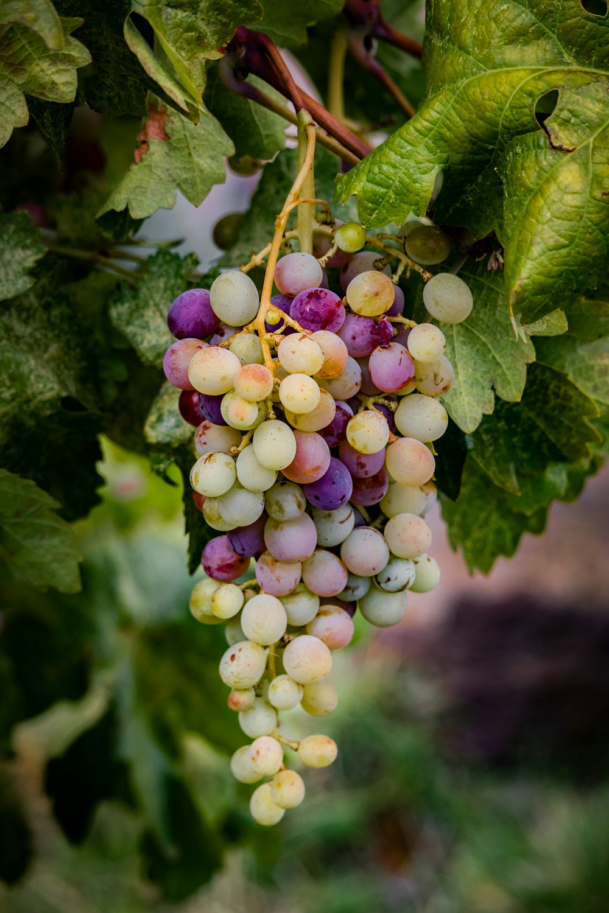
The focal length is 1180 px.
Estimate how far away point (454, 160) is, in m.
0.391
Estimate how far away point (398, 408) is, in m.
0.405
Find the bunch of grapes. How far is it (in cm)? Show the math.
Location: (310, 471)
Opposite edges: (270, 823), (342, 224)
Size in pixels = sqrt((342 - 270)^2 + (823 - 224)^2) = 603 px
Real size: about 20.3 cm
Distance = focal length * real size / size in pixels = 1180 * 20.3 / 603 = 39.7 cm
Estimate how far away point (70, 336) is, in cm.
50.1
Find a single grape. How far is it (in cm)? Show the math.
Location: (235, 297)
Opposite edges: (226, 271), (244, 325)
Size in pixels = sqrt((244 - 226)^2 + (325 - 271)^2) = 57 px
Real size: about 1.8 cm
Distance = focal length * real size / size in pixels = 1180 * 1.8 / 57 = 37.3 cm
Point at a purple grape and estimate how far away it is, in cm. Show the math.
Location: (330, 487)
Opposite edges: (313, 506), (347, 468)
Size in pixels = sqrt((347 - 313)^2 + (506 - 468)^2) = 51 px
Real size: about 1.7 cm
Distance = focal length * real size / size in pixels = 1180 * 1.7 / 51 = 39.3 cm
